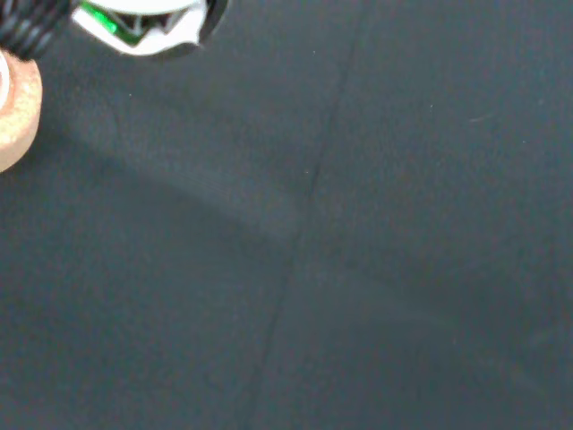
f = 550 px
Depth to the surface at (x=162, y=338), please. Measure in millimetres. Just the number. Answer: 284
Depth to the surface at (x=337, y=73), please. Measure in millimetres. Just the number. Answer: 395
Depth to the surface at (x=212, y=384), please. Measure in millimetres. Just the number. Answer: 289
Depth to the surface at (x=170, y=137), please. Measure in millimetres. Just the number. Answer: 319
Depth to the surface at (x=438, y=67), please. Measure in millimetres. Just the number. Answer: 449
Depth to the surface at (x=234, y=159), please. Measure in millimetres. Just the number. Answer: 335
